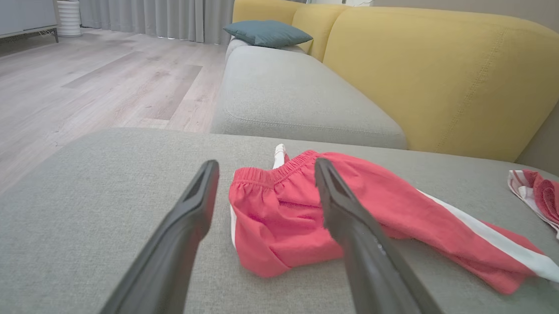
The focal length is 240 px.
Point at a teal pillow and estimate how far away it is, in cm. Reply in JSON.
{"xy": [263, 33], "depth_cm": 158.5}
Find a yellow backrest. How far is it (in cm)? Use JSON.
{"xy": [461, 71], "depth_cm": 59.9}
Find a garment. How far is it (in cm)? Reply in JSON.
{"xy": [283, 241], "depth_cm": 22.1}
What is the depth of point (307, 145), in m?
0.467
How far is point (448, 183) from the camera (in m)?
0.394
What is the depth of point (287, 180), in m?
0.279
